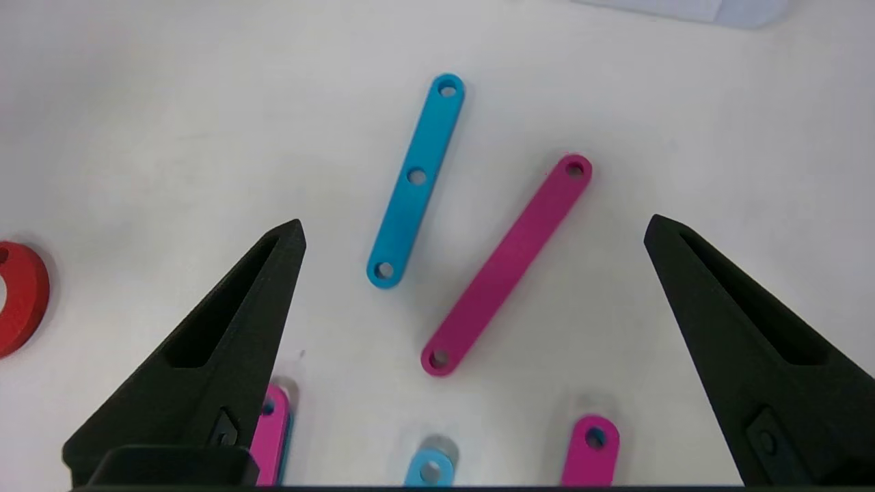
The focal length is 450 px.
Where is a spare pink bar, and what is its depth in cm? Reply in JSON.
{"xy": [507, 262], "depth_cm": 20.9}
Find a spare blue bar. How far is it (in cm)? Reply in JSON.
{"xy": [415, 179], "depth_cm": 23.0}
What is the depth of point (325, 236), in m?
0.233
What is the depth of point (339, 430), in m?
0.212
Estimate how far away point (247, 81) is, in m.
0.258
